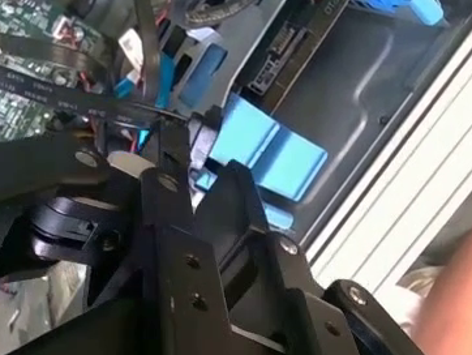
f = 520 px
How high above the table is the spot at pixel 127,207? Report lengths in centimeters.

Measured up from the table, the spot at pixel 127,207 is at 22.5 cm.

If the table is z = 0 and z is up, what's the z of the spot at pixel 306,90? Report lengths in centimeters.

Relative to the table, the height of the spot at pixel 306,90 is 9.0 cm.

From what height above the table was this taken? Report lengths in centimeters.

The camera is 31.9 cm above the table.

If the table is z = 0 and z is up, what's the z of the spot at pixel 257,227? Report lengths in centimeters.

Measured up from the table, the spot at pixel 257,227 is at 22.5 cm.

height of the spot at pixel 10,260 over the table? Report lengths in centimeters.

The spot at pixel 10,260 is 22.7 cm above the table.

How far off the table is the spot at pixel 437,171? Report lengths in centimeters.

Measured up from the table, the spot at pixel 437,171 is at 0.0 cm.

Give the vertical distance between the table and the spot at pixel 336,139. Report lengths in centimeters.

The spot at pixel 336,139 is 13.0 cm above the table.

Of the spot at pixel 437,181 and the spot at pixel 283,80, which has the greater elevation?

Of the spot at pixel 437,181 and the spot at pixel 283,80, the spot at pixel 283,80 is higher.

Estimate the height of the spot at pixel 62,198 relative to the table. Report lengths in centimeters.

Measured up from the table, the spot at pixel 62,198 is at 22.8 cm.

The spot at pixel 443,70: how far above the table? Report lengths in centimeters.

Relative to the table, the height of the spot at pixel 443,70 is 16.0 cm.

